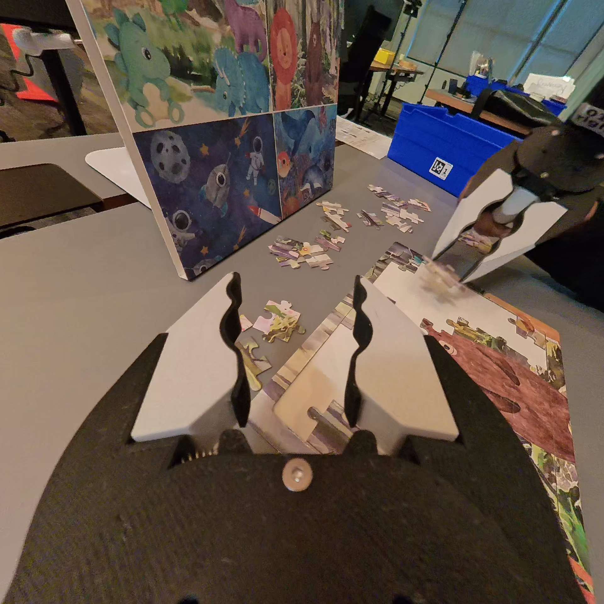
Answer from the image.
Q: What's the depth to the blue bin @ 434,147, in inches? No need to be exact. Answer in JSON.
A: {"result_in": 21}
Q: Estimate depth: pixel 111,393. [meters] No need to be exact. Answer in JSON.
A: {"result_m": 0.07}
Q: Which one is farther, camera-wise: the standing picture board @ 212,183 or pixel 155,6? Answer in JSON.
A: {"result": "standing picture board @ 212,183"}
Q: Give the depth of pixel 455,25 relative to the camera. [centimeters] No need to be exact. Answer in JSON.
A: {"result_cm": 425}
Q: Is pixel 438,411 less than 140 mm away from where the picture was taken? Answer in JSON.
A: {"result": true}
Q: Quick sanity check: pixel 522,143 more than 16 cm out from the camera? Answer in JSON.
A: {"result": true}
